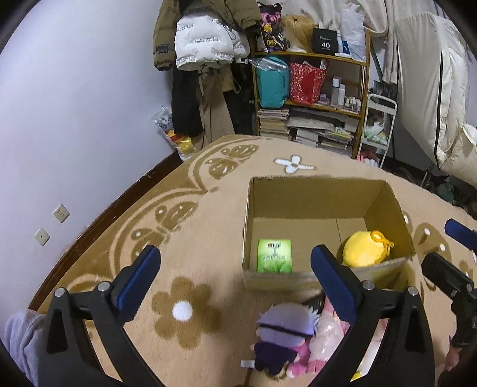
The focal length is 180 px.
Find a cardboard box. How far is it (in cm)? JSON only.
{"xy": [312, 211], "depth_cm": 31.9}
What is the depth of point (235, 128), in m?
1.213
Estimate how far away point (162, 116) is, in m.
1.073
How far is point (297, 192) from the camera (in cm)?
28.6
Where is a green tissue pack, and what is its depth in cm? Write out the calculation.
Position in the image: (274, 258)
Opposite edges: (257, 255), (291, 256)
Span in the image = sqrt((291 - 257)**2 + (256 - 255)**2) = 34 px
Physical span ~ 5.1 cm
Depth = focal length * physical span / span in the image = 180 * 5.1 / 34 = 27.0 cm
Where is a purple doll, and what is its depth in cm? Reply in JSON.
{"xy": [285, 325], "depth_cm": 17.9}
